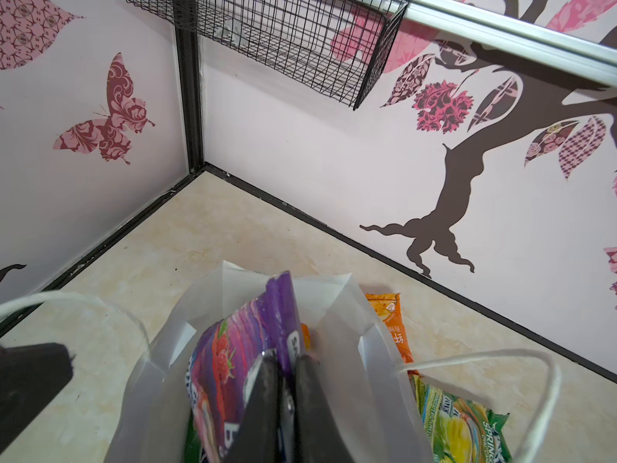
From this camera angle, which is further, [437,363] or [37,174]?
[437,363]

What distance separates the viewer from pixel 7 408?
0.084 meters

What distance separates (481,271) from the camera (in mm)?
598

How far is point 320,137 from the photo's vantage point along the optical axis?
1.770 feet

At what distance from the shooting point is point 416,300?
0.571 metres

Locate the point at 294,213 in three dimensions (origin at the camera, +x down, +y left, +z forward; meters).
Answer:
(-0.045, 0.041, 0.657)

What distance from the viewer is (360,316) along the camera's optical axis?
0.779 ft

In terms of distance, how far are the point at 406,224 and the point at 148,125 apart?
583mm

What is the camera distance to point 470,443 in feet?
1.285

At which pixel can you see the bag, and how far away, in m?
(159, 381), 0.177 m

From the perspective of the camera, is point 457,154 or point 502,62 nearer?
point 502,62

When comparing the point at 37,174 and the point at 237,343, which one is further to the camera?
the point at 37,174

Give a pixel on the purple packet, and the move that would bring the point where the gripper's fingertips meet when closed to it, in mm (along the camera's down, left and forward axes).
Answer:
[235, 340], offset (1, 25, 25)

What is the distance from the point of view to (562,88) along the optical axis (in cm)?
37.9

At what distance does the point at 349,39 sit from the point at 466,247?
44.6 cm

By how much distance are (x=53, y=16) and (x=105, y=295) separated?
37.7 centimetres

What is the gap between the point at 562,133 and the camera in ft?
1.344

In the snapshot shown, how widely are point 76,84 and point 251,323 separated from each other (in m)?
0.466

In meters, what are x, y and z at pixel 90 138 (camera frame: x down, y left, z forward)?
(-0.147, 0.371, 0.402)
